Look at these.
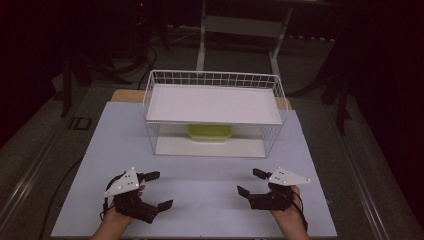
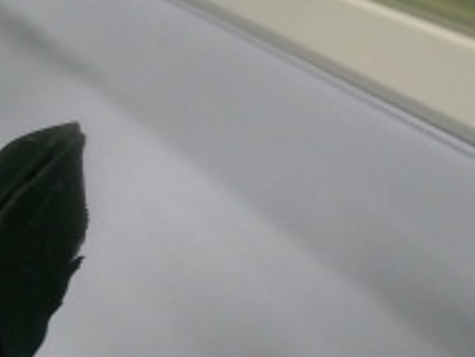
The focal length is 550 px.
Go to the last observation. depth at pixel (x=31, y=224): 7.3 cm.
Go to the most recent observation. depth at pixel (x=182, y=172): 25.4 cm.
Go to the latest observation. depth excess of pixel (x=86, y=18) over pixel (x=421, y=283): 15.1 cm.
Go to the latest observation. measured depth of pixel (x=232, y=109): 27.9 cm.
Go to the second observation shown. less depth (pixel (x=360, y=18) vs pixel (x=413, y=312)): Pixel (x=413, y=312).
